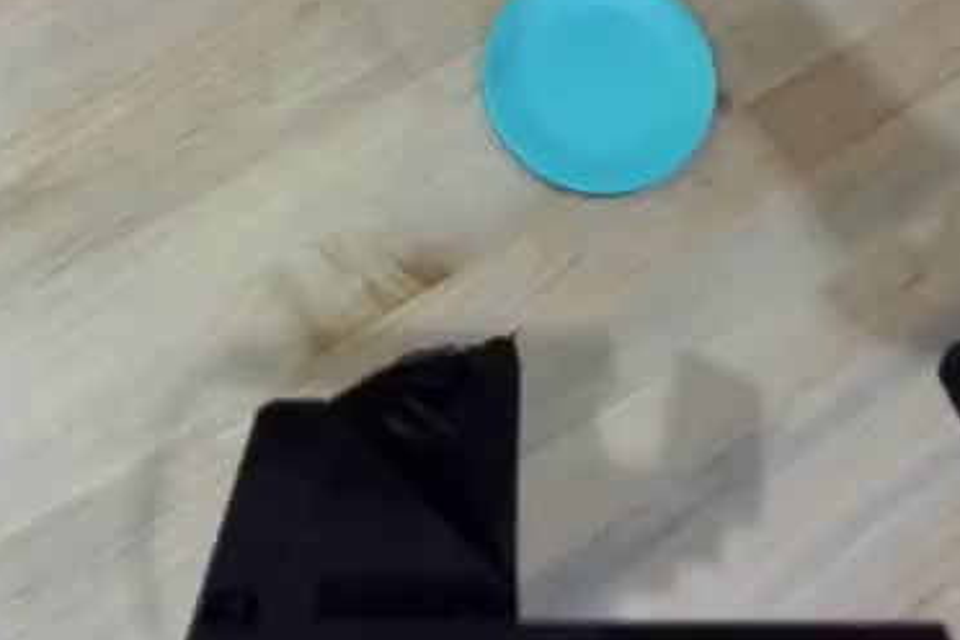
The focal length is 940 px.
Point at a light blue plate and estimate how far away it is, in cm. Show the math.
Pixel: (597, 68)
Opposite edges: (483, 80), (716, 80)
Size in pixels = 716 - 483 = 233 px
True size ~ 11.4 cm
Distance = focal length * true size / size in pixels = 940 * 11.4 / 233 = 46.0 cm
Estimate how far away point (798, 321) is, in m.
0.460
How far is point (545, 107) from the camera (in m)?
0.454
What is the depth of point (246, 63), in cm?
44.5
